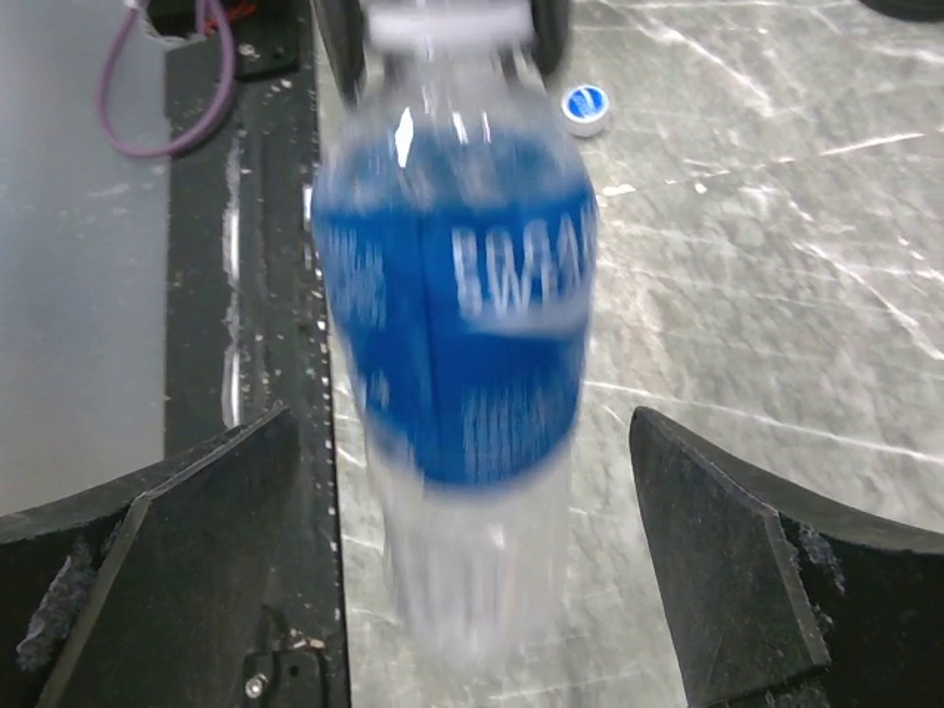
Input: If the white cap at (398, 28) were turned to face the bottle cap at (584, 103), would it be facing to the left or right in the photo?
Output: Right
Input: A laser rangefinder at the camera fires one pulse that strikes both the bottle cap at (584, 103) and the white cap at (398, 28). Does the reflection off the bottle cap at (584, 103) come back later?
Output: Yes
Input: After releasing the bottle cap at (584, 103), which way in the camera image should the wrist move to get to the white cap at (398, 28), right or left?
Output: Left
